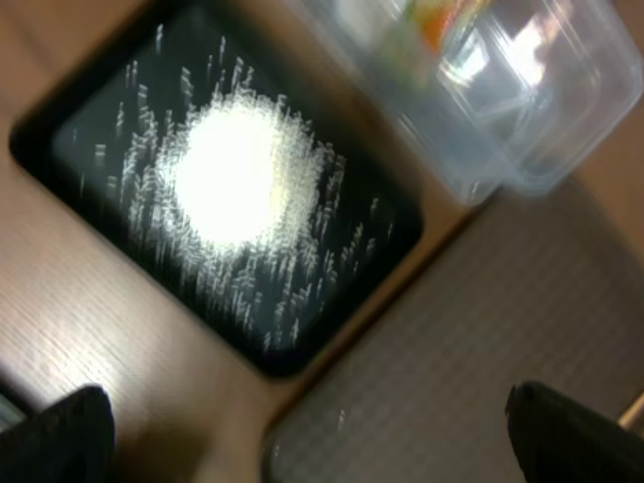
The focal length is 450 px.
(1) how far forward must the claw go to be level with the black tray near (189, 35)
I need it in millimeters. No need to be exact.
Solution: 319 millimeters
(2) In the tool frame, what's the up-or-down component of the offset to the black tray near (189, 35) from the tool axis? I need it in millimeters. No need to be exact.
Solution: up by 69 millimeters
(3) How big is the sideways gap from the hand to the black tray near (189, 35), and which way? I need it in millimeters. No need to be exact.
Solution: left by 94 millimeters
